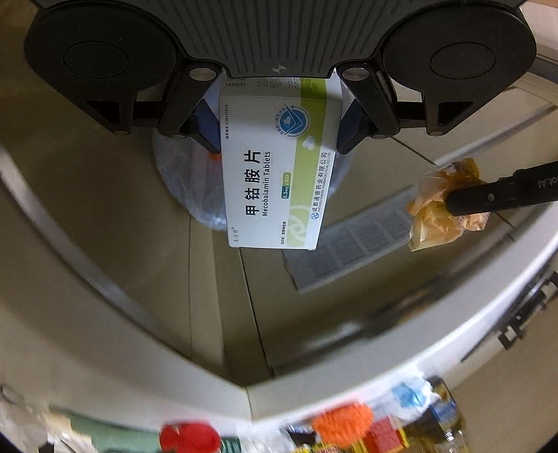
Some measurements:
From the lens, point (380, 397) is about 30.1 cm away.
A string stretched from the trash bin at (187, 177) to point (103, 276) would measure 19.6 cm.
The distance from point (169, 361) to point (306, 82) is 17.7 cm.
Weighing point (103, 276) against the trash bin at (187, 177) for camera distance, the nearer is point (103, 276).
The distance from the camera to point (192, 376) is 14.5 cm.
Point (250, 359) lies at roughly 25.6 cm from the camera.
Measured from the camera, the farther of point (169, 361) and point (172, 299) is point (172, 299).
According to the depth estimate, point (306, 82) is 12.0 cm from the camera.
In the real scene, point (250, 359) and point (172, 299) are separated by 11.2 cm, point to point.
